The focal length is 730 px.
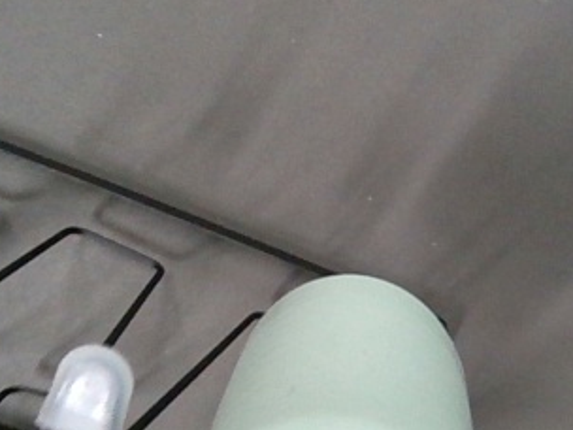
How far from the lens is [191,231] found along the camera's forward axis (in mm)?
325

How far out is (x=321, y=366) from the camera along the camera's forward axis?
0.464ft

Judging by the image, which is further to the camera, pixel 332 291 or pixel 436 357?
pixel 332 291

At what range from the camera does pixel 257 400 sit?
0.137 m

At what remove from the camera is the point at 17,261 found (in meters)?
0.331

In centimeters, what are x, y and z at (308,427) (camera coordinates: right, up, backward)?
(0.4, -3.6, -12.0)

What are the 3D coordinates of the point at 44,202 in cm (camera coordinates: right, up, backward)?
(-10.3, 0.5, -32.7)

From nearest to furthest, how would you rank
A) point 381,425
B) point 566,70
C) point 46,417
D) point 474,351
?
point 381,425 < point 46,417 < point 566,70 < point 474,351

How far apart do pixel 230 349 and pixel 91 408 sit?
0.154m

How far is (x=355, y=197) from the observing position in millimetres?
317

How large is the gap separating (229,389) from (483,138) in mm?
191

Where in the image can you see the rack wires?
(138, 206)

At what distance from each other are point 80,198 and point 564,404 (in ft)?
0.782

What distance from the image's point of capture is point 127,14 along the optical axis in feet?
1.018

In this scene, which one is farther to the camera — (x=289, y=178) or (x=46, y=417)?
(x=289, y=178)

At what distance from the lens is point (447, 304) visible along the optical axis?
32.2 cm

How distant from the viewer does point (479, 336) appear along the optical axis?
32.4cm

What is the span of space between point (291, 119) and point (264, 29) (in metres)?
0.038
